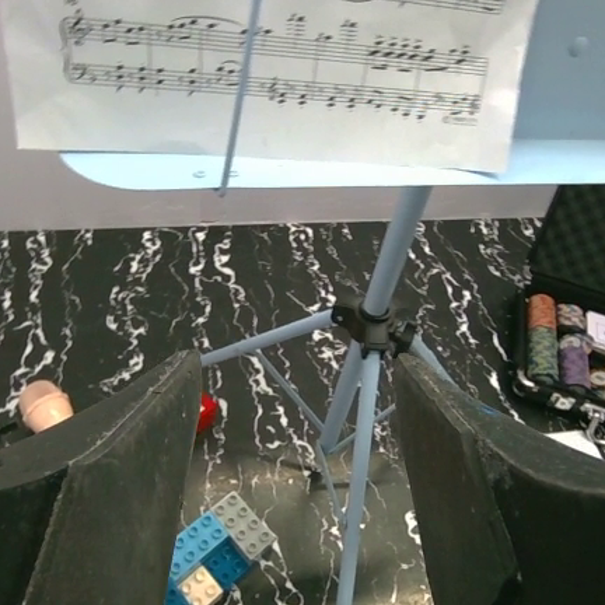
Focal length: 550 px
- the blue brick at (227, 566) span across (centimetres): 3.2
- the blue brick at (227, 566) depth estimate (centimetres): 52.2
